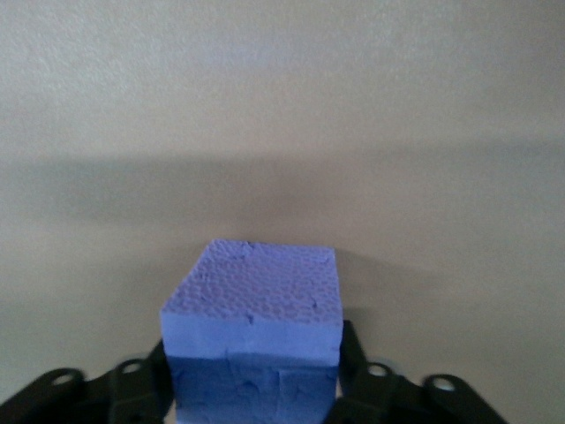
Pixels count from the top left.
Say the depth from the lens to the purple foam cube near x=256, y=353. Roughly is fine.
111 mm

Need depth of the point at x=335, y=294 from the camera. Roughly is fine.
122 mm

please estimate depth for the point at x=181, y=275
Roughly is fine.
168 mm

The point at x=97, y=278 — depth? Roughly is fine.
172 mm

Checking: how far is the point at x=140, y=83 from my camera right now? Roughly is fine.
142 mm

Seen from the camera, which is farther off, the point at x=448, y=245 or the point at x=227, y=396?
the point at x=448, y=245

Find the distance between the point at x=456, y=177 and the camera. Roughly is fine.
144 mm

